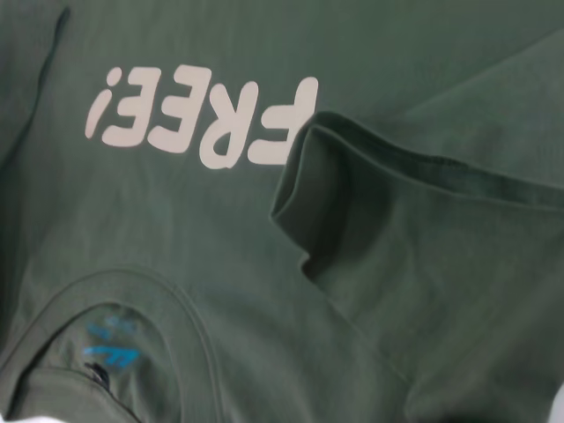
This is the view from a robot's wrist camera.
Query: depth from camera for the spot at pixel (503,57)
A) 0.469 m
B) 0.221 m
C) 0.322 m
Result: B) 0.221 m
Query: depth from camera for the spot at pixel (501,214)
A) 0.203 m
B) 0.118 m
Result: A) 0.203 m
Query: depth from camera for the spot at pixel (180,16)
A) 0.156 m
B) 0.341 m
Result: B) 0.341 m
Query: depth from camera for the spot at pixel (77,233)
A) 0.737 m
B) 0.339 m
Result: B) 0.339 m
